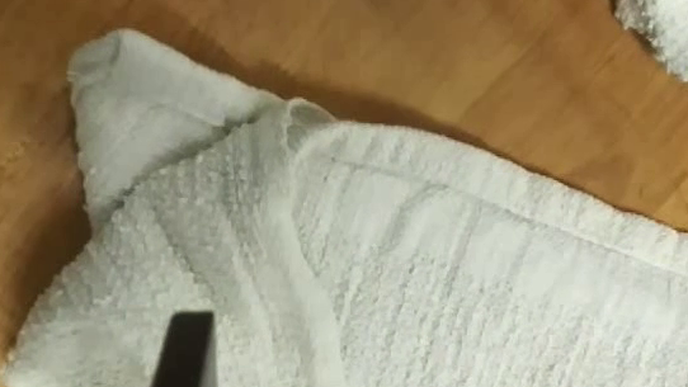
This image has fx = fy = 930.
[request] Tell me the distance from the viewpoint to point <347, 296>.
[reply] 27.1 cm
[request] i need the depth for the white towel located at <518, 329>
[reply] 29.0 cm
